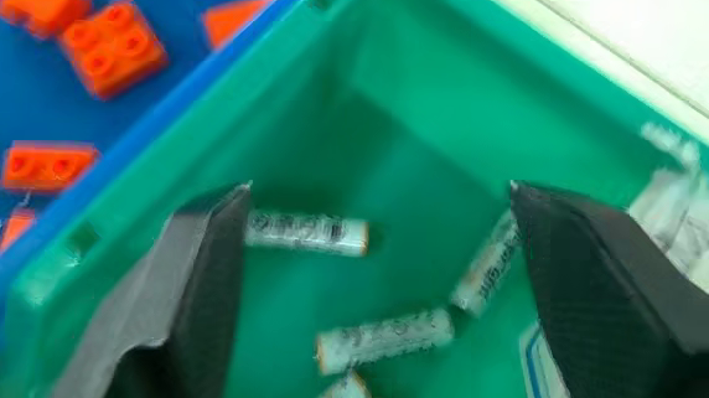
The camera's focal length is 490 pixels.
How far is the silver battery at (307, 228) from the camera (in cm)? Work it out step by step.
True span: about 1.2 cm
Edges: (305, 248), (309, 216)
Apparent span = sqrt((309 - 305)^2 + (248 - 216)^2) = 32 px
Depth = focal length * true span / apparent span = 490 * 1.2 / 32 = 18.4 cm
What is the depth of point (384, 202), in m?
0.20
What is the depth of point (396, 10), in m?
0.16
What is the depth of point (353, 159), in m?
0.20
